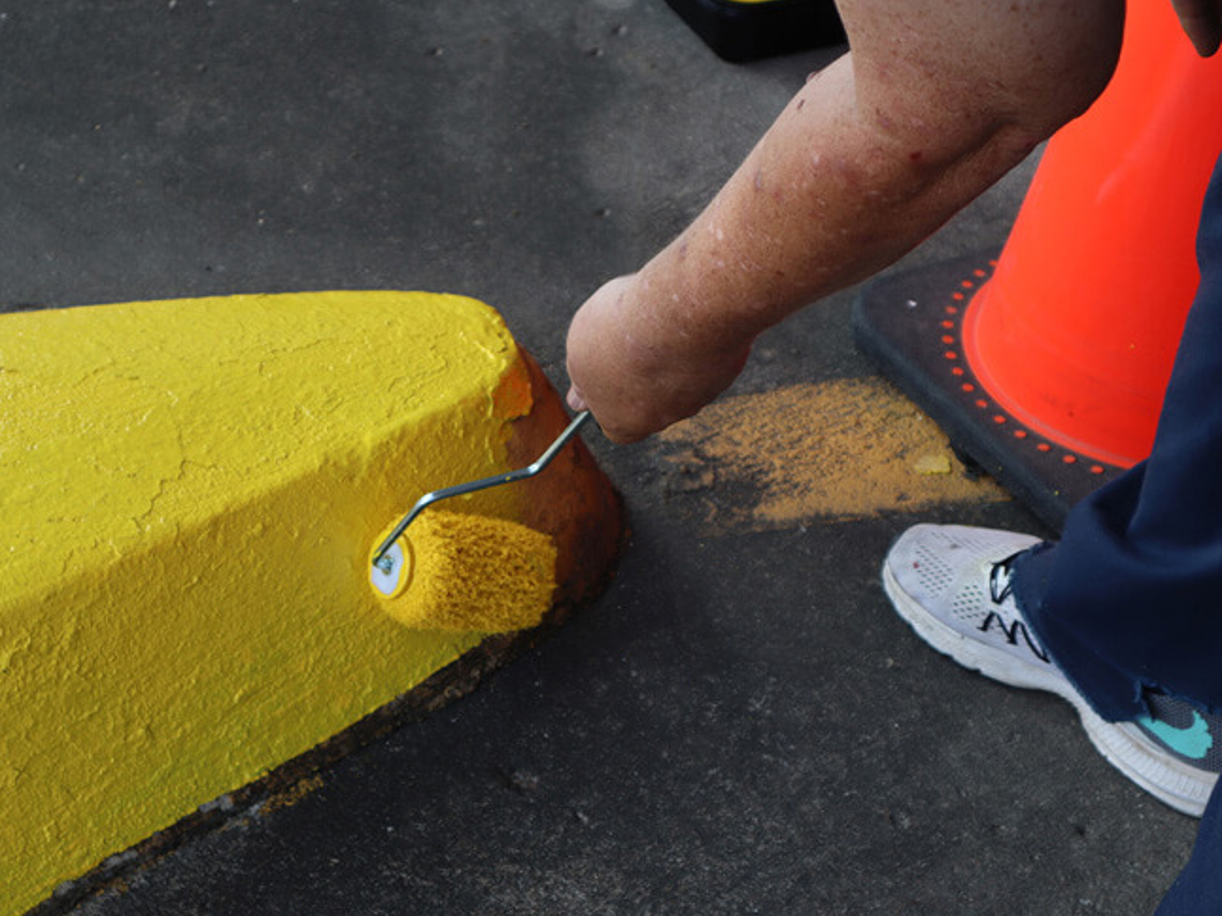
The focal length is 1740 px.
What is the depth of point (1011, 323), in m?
1.289
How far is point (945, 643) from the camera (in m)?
1.192
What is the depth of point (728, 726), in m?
1.162
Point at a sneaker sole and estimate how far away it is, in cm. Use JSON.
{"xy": [1054, 682], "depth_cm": 117.1}
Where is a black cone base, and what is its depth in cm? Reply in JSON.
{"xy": [956, 391], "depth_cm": 131.1}
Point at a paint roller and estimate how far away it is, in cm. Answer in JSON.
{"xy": [469, 561], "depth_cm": 104.9}
